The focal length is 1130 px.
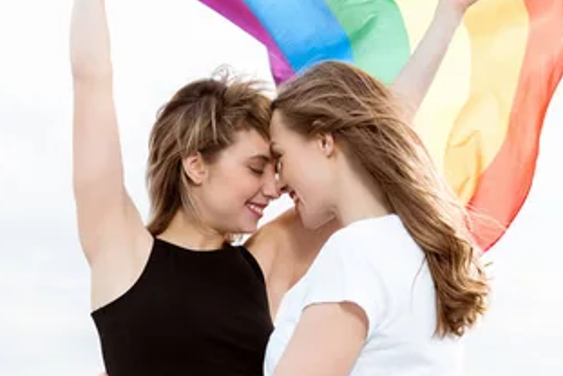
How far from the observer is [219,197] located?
6.33ft

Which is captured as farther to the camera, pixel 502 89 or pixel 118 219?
pixel 502 89

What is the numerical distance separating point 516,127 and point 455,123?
144 mm

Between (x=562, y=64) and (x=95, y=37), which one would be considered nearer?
(x=95, y=37)

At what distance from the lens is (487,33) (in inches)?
104

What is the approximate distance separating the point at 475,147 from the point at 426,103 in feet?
0.49

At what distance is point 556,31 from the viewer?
2.69m

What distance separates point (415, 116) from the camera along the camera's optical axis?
245cm

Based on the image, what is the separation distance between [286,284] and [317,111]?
1.97 ft

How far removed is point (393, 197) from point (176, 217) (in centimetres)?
53

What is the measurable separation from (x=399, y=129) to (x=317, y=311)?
316 mm

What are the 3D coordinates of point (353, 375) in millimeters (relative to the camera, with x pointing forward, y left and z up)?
(1503, -95, -248)

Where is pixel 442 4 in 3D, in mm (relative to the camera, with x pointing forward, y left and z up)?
(2373, -332, 380)

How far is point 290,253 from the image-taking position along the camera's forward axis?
7.14 feet

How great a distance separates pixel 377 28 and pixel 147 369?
3.79ft

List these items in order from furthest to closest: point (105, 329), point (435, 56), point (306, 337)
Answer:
point (435, 56) → point (105, 329) → point (306, 337)

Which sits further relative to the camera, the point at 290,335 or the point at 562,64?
the point at 562,64

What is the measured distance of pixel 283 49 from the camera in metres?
2.59

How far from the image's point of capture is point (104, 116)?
1902 mm

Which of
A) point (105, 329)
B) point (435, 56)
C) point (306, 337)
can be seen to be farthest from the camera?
point (435, 56)

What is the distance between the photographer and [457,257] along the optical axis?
1.57 m

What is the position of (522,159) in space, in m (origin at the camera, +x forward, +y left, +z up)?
(2.58, -0.54, 0.06)

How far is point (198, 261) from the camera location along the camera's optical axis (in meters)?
1.90
